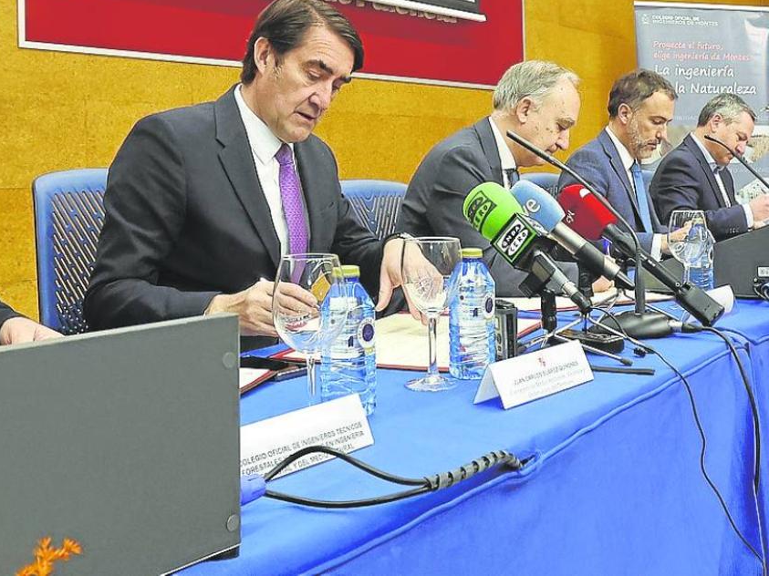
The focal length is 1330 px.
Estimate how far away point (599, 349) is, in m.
1.86
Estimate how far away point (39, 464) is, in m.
1.08
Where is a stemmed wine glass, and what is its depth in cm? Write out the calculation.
Location: (430, 294)
Endpoints: (430, 389), (431, 237)
Size in the image = √((431 - 430)² + (389 - 237)²) = 152 px
Real size ≈ 19.3 cm
Distance from the camera = focal length · real size / size in the image = 1330 · 19.3 / 152 = 168.9 cm
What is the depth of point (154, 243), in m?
2.17
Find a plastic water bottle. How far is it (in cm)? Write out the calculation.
Location: (352, 349)
Endpoints: (357, 267), (366, 414)
Size in the image = √((366 - 357)² + (414 - 267)²) = 147 px
Real size ≈ 17.2 cm
Distance from the camera = focal length · real size / size in the image = 1330 · 17.2 / 147 = 155.6 cm
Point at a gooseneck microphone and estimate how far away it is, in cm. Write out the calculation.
Location: (618, 238)
Endpoints: (563, 190), (705, 324)
Size in the image = √((705 - 563)² + (324 - 190)²) = 195 px
Real size ≈ 29.8 cm
Distance from the camera = focal length · real size / size in the image = 1330 · 29.8 / 195 = 203.3 cm
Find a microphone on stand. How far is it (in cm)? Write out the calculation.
Location: (643, 260)
Endpoints: (511, 130), (701, 324)
Size in the image = √((701 - 511)² + (324 - 130)²) = 272 px
Real size ≈ 41.1 cm
Distance from the camera = focal length · real size / size in the image = 1330 · 41.1 / 272 = 201.0 cm
